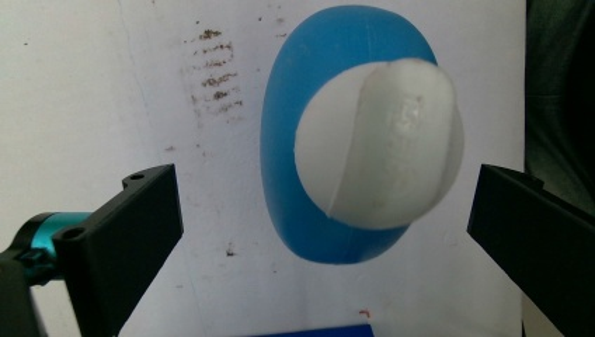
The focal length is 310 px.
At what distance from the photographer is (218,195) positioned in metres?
0.256

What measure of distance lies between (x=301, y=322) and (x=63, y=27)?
0.311 m

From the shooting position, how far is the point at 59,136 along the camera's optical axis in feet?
0.803

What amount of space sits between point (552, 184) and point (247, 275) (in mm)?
370

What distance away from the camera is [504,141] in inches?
9.78

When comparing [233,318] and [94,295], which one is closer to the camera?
[94,295]

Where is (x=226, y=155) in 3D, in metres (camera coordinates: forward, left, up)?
(0.249, 0.058, 0.011)

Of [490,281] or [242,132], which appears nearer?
[242,132]

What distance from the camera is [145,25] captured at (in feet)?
0.747

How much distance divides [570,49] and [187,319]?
0.481 m

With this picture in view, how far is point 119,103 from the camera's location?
23.9 cm

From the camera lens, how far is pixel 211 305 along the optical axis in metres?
0.278

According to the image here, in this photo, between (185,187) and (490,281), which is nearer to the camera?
(185,187)

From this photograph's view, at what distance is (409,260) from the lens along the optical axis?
0.885 feet

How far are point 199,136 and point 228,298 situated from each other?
148 millimetres

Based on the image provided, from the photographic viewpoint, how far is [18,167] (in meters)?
0.250

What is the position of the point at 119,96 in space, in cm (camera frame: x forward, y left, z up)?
(23.8, 14.0, 5.7)

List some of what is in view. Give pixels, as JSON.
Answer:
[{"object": "blue bottle", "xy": [288, 183]}, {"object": "cap", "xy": [379, 143]}]
